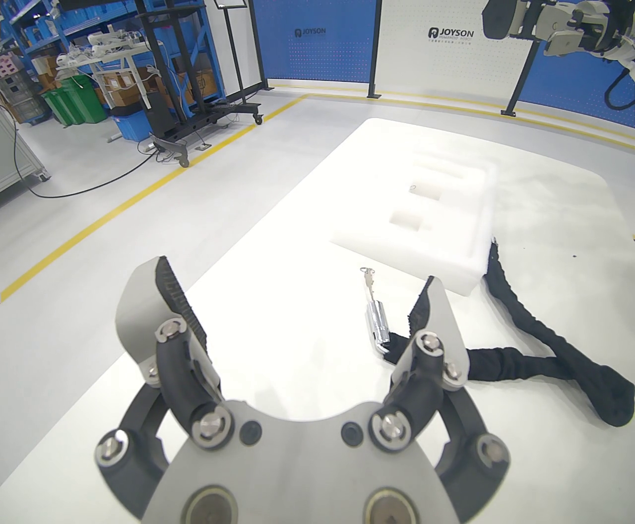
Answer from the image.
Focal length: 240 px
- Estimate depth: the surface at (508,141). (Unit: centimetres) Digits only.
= 183.9
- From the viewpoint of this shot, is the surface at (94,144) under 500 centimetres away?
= yes
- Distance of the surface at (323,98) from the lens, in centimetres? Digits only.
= 281.0
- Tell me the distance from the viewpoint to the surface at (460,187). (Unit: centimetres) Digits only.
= 39.1
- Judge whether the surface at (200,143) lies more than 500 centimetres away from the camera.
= no
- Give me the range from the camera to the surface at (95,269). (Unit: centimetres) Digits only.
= 116.4
